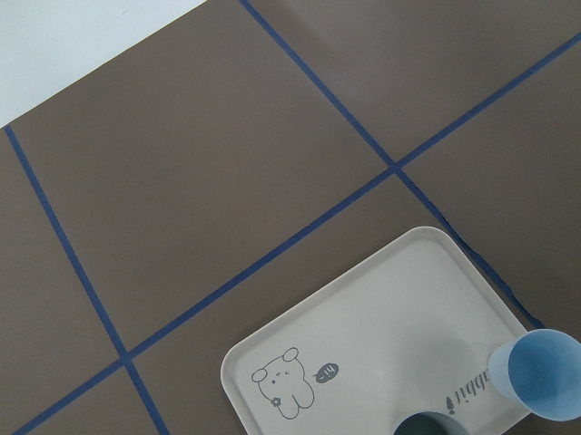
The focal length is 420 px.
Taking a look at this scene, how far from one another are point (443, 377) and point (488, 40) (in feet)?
1.483

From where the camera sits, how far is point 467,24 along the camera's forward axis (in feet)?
1.951

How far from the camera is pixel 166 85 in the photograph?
613mm

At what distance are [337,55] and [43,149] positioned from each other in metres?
0.439

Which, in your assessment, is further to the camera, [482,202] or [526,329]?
[482,202]

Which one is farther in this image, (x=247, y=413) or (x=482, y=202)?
(x=482, y=202)

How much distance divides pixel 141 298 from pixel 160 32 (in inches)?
15.98

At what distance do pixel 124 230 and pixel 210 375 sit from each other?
21.6 centimetres

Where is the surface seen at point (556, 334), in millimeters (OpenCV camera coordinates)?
(240, 104, 381)

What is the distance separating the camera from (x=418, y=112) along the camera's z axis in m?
0.558

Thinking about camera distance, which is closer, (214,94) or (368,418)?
(368,418)

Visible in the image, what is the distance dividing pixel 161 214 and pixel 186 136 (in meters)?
0.116

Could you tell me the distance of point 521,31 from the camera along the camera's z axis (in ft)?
1.910

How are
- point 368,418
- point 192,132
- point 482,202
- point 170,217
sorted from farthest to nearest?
point 192,132 > point 170,217 > point 482,202 > point 368,418

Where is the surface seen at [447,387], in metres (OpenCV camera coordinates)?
(0.166, 0.178, 0.448)

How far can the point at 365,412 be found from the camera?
44.9 cm

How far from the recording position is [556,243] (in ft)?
1.595

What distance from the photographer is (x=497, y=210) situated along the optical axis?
0.505 metres

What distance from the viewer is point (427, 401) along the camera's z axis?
0.446 m

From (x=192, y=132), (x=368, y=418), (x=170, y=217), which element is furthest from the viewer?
(x=192, y=132)

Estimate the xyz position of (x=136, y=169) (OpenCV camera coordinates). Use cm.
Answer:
(-21.0, -6.9, 57.4)

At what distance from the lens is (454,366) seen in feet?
1.491

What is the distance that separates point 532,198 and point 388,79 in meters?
0.241
